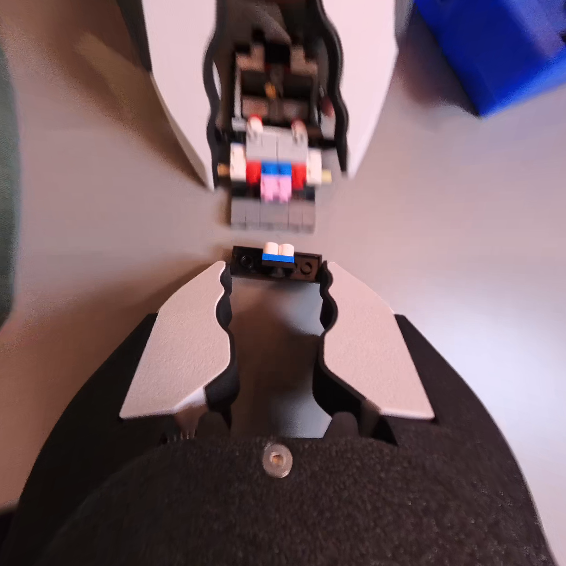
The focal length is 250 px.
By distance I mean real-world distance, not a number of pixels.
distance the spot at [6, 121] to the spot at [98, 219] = 79 mm
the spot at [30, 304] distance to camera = 134 mm
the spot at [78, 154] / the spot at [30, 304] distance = 89 mm
